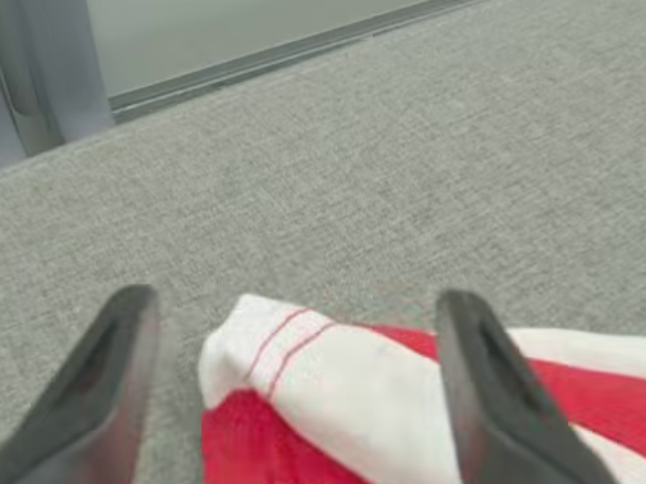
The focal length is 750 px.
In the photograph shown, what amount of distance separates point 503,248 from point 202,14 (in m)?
0.405

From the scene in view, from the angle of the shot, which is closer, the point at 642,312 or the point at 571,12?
the point at 642,312

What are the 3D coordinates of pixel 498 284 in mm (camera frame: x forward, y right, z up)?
(189, 44, -11)

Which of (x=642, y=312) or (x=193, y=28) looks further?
(x=193, y=28)

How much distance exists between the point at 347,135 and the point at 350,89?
0.020 m

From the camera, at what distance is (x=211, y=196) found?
0.644ft

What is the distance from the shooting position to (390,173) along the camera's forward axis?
20.9 centimetres

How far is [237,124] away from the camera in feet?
0.702

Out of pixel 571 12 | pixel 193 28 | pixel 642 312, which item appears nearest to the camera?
pixel 642 312

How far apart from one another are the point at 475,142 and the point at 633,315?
2.59 inches

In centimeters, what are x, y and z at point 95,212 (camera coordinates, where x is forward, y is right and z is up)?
(18.8, -5.8, 0.7)

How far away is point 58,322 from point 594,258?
135 mm

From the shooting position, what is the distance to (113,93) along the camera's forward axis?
549 millimetres

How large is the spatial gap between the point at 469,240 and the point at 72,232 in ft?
0.333

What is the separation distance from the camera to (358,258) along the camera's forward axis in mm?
188

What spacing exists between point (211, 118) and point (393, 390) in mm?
107

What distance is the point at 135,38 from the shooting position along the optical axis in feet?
1.719

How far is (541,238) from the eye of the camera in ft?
0.654

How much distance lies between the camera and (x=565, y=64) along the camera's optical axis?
9.79 inches

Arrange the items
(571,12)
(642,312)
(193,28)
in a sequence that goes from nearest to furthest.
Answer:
1. (642,312)
2. (571,12)
3. (193,28)

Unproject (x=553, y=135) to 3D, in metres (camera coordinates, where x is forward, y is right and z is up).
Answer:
(0.226, 0.068, 0.031)

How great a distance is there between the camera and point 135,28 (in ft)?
1.697
